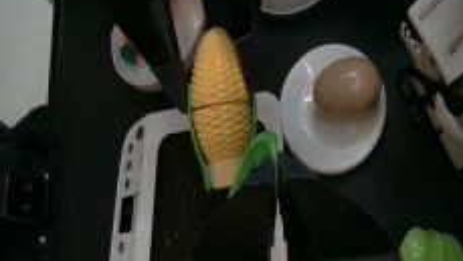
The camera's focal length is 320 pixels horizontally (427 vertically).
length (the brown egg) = 5.3 cm
